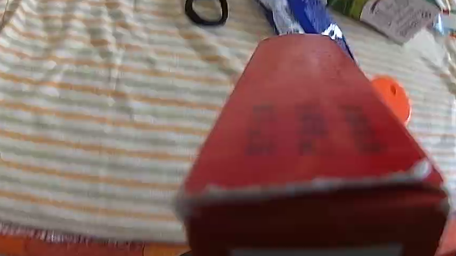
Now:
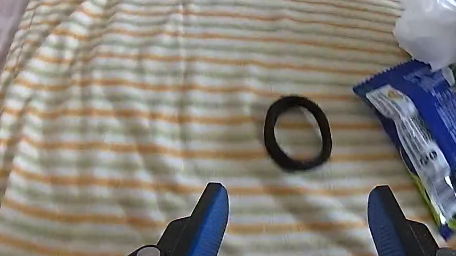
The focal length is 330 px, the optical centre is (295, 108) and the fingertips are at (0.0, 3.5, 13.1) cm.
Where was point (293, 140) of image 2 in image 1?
[204, 12]
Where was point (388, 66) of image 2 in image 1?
out of view
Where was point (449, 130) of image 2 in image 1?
[311, 20]
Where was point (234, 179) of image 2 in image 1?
[162, 26]
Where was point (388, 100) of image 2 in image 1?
out of view
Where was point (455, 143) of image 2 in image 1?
[315, 28]
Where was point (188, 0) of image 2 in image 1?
out of view
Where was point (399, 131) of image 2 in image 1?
[274, 16]
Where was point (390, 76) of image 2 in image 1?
out of view
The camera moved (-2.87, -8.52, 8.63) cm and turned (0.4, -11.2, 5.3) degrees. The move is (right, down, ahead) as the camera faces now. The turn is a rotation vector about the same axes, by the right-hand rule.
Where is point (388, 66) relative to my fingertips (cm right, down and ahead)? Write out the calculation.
Match in image 1: out of view, so can't triangulate
Depth by eye ≈ 20.6 cm
Right of the camera ≈ 6.0 cm
Down from the camera ≈ -2.7 cm
From the fingertips = (right, down, depth) − fingertips = (6.0, -2.7, 20.6) − (0.0, 3.5, 13.1) = (6.0, -6.2, 7.5) cm
Between the fingers? no
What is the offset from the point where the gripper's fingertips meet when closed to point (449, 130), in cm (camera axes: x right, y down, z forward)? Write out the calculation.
Match in image 1: (311, 20)
Lens distortion: large, but it has little effect on this depth
With the camera's turn undone = (311, 20) rotated by (-0.4, 11.2, -5.3) degrees = (368, 16)
Shift in y = 16 − 130 = -114 px
Pixels from centre = 16 − 108 = -92 px
Depth = (focal length × move down − pixels from centre × move ahead) / shift = (330 × (-8.52) − (-92) × 8.63) / (-114) = (-2811.6 − (-793.96)) / (-114) = -2017.64 / (-114) = 17.7 cm
Right of the camera ≈ 9.0 cm
Down from the camera ≈ 1.2 cm
From the fingertips = (right, down, depth) − fingertips = (9.0, 1.2, 17.7) − (0.0, 3.5, 13.1) = (9.0, -2.3, 4.6) cm
Between the fingers? no
